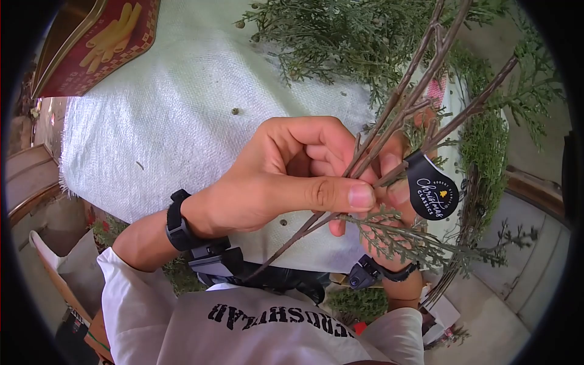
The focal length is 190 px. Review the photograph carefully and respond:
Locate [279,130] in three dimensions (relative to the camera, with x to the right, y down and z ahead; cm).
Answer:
(-0.9, -3.3, 12.6)

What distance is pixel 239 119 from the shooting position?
0.19m

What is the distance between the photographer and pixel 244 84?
0.17m

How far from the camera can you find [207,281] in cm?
36.4

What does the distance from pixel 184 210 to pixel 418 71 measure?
0.35m

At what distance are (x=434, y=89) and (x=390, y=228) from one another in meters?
0.26

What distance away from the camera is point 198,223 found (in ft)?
0.49

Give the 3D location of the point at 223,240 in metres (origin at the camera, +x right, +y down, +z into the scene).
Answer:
(-0.075, 0.068, 0.191)

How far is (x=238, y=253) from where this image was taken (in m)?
0.18

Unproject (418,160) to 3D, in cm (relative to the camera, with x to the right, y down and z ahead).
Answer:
(5.5, -0.8, 6.8)

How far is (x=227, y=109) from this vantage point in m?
0.18

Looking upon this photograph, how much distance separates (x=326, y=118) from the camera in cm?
11.6

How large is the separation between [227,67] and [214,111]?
0.05 metres

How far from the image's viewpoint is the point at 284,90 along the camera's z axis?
18.3cm

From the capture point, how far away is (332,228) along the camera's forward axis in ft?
0.40
